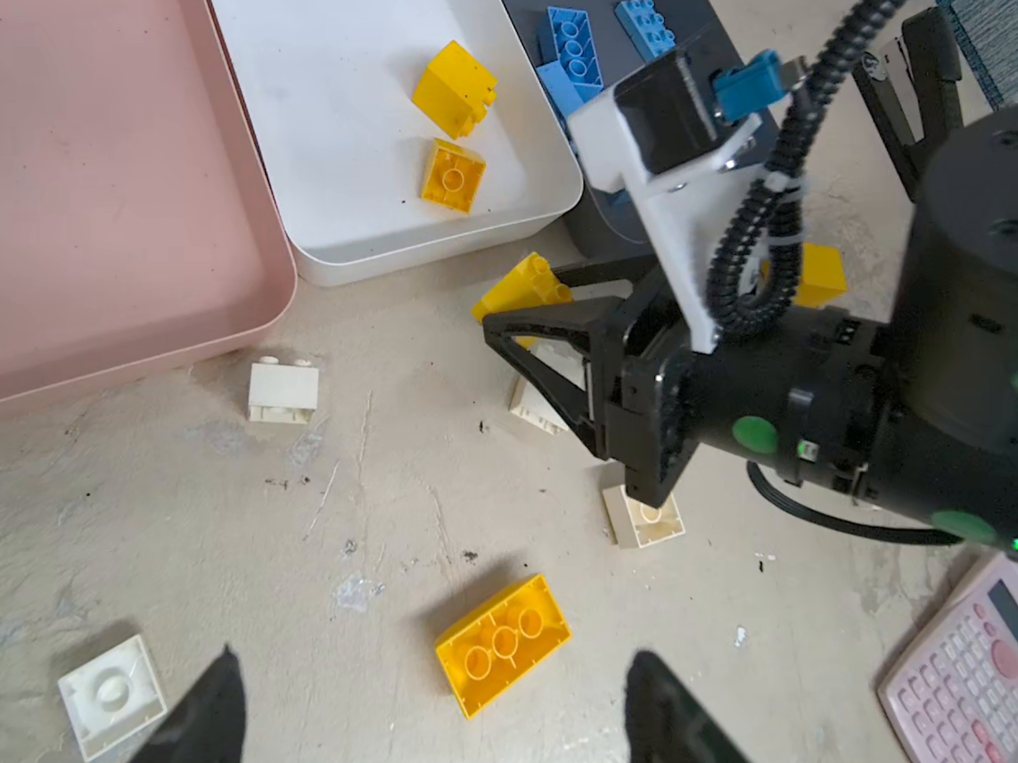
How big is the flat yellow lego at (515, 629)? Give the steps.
Physical size ≈ 6.4 cm
Opposite edges: (449, 683), (555, 599)
Size in pixels = √((555 - 449)² + (683 - 599)²) = 135 px
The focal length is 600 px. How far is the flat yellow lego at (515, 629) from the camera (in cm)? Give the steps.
Distance from the camera = focal length × physical size / size in pixels = 600 × 6.4 / 135 = 28.4 cm
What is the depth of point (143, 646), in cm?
25.0
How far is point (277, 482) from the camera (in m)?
0.297
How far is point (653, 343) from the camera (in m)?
0.212
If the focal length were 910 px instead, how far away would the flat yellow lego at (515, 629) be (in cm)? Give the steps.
Distance from the camera = focal length × physical size / size in pixels = 910 × 6.4 / 135 = 43.1 cm
